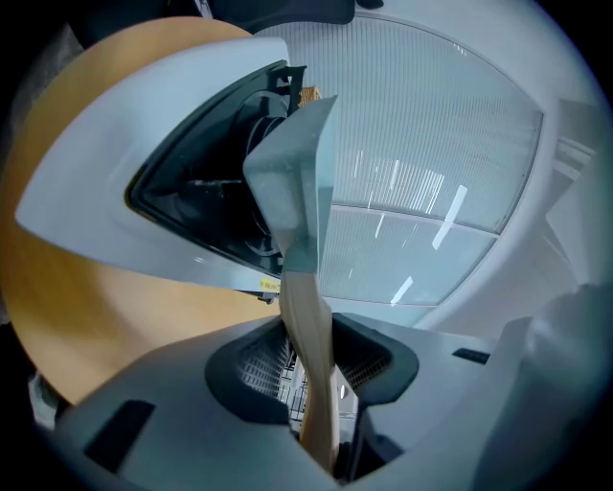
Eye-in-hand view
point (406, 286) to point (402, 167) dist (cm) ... 105.1
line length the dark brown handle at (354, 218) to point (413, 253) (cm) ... Dark brown handle not found
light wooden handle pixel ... (309, 344)
